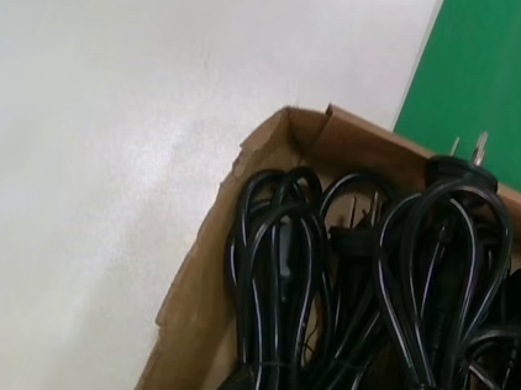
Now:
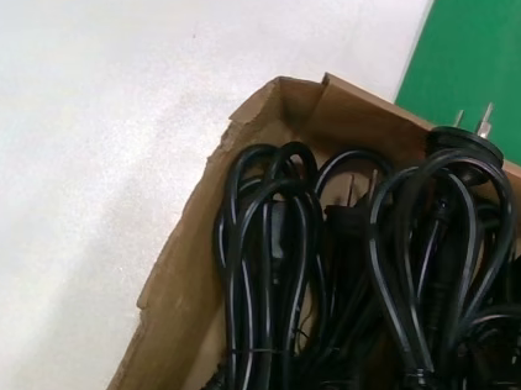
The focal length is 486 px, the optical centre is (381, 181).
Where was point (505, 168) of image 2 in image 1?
[500, 192]
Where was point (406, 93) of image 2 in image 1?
[406, 116]
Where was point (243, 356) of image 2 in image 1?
[254, 368]
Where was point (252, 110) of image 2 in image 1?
[261, 138]
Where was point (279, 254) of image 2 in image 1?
[287, 273]
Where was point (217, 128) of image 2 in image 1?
[229, 153]
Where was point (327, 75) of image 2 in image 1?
[331, 106]
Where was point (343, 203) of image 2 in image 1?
[347, 223]
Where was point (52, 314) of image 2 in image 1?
[75, 328]
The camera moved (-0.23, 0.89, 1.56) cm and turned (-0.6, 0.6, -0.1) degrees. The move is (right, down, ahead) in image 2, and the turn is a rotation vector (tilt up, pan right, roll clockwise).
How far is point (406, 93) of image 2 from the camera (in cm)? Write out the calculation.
Same point in image 1: (406, 116)
Lens distortion: small
With the camera's turn undone = (406, 116) rotated by (0.6, -0.6, 0.1) degrees = (401, 111)
Shift in y = 111 - 93 = 18 px
Pixels from centre = 111 - 181 = -70 px
Depth = (focal length * move down - pixels from centre * move ahead) / shift = (486 * 0.89 - (-70) * 1.56) / 18 = (432.54 - (-109.2)) / 18 = 541.74 / 18 = 30.1 cm
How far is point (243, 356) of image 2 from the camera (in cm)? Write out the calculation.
Same point in image 1: (254, 368)
Lens distortion: small
With the camera's turn undone = (254, 368) rotated by (0.6, -0.6, 0.1) degrees = (249, 362)
Shift in x = 249 - 243 = 6 px, too small to triangulate
Estimated depth: about 19.8 cm
